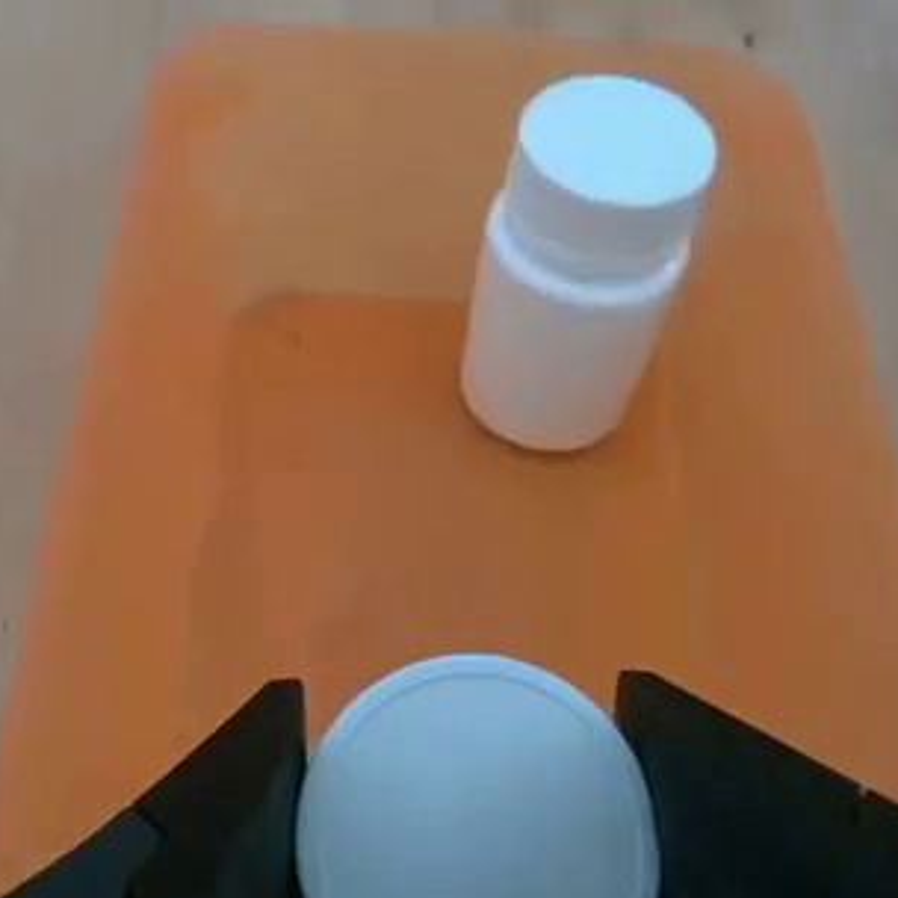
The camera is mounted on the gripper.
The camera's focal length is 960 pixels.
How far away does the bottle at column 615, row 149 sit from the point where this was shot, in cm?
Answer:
16.9 cm.
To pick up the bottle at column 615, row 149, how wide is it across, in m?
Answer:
0.037 m.
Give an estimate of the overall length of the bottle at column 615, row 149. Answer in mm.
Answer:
77 mm.
